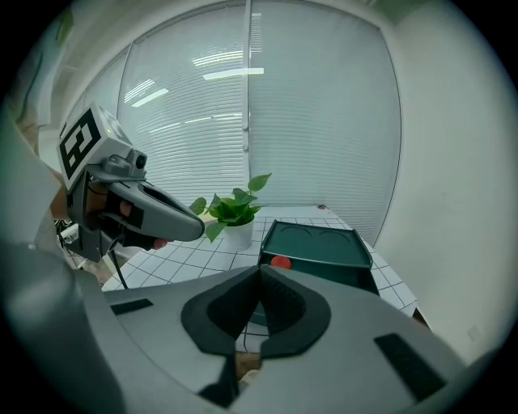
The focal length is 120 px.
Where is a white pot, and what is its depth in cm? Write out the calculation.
Pixel: (238, 236)
Endpoints: (224, 240), (252, 234)
Apparent size = √((252 - 224)² + (240 - 234)²) = 29 px
Real size ≈ 8.2 cm
Distance from the camera = focal length · real size / apparent size = 120 · 8.2 / 29 = 33.9 cm
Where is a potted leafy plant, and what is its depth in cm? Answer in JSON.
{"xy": [235, 214], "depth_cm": 32.0}
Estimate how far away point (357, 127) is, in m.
0.540
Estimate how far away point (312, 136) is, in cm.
58.7
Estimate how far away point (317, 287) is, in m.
0.064
